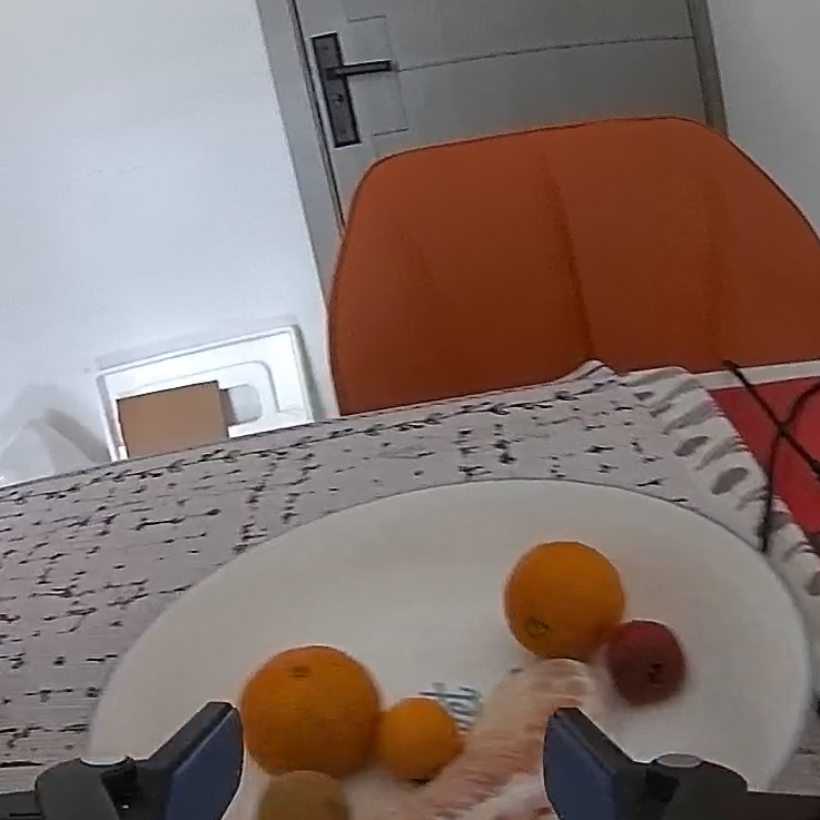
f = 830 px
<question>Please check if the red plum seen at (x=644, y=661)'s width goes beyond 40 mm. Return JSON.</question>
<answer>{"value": false}</answer>
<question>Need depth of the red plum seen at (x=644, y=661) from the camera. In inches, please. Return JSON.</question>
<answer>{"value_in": 8.9}</answer>
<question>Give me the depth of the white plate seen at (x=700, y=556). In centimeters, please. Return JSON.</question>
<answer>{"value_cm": 24.9}</answer>
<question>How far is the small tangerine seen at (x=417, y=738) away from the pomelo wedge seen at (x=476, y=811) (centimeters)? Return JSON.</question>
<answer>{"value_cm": 3.3}</answer>
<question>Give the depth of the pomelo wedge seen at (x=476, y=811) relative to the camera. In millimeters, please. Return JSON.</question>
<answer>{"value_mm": 194}</answer>
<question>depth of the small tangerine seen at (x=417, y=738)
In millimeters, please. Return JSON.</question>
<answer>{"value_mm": 221}</answer>
